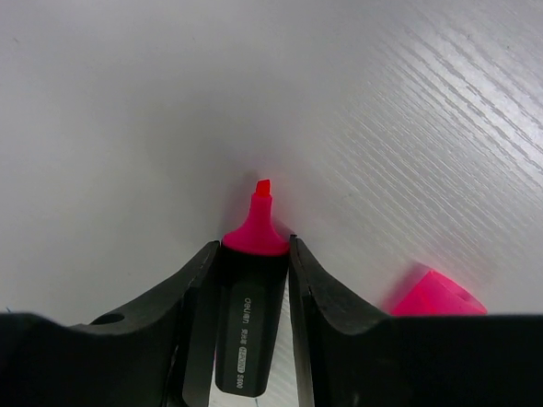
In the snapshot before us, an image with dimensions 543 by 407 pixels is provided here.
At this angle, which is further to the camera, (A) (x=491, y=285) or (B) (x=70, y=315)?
(B) (x=70, y=315)

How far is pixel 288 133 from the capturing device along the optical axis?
0.462 ft

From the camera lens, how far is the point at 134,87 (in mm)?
144

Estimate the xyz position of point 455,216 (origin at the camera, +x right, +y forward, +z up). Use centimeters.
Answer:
(7.1, 14.0, -0.5)

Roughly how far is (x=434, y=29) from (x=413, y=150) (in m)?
0.04

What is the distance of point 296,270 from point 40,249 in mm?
134

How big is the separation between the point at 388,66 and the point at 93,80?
0.12 m

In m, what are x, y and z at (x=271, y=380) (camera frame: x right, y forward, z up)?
(0.000, 0.174, -0.085)

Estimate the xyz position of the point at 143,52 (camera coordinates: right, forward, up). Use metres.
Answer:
(-0.050, 0.140, 0.059)

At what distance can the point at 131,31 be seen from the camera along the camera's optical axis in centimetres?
13.8

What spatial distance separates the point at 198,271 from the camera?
10.7 cm

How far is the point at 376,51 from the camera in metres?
0.13

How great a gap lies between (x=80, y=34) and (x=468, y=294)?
18.7 centimetres

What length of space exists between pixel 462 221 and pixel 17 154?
0.625 ft

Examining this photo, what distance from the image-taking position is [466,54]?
0.12 metres

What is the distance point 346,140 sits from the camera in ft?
0.45

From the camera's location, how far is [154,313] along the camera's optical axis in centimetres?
7.6

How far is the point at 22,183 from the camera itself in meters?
0.16

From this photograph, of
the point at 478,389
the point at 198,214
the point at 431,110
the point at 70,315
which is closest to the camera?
the point at 478,389

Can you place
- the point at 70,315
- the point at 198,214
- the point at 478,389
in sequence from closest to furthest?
the point at 478,389
the point at 198,214
the point at 70,315

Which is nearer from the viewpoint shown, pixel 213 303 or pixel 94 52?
pixel 213 303

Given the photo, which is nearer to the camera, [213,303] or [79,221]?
[213,303]

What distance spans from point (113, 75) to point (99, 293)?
10.1 centimetres
